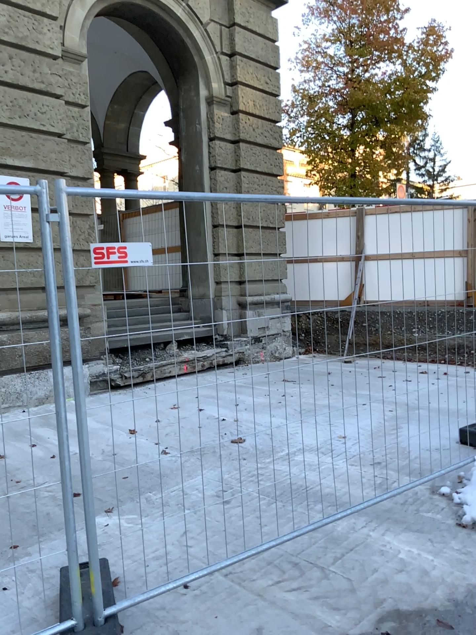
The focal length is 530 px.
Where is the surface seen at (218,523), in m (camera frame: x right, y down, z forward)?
(-0.12, 1.35, 3.34)

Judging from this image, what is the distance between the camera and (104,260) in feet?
7.27

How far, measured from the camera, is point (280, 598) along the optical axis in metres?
2.52

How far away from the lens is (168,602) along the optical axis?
2496 mm

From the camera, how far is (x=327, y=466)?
161 inches

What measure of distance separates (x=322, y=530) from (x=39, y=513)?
1937 mm

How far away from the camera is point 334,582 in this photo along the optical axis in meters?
2.62

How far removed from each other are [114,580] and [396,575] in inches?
57.0

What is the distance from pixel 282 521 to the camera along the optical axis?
332cm

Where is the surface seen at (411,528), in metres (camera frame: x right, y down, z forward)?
(1.03, 1.29, 3.11)

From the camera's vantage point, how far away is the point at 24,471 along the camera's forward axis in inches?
173

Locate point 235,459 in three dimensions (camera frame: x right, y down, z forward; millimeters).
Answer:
(-12, 1220, 4324)

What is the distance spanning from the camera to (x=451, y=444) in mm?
4273

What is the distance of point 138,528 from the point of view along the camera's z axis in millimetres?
3287
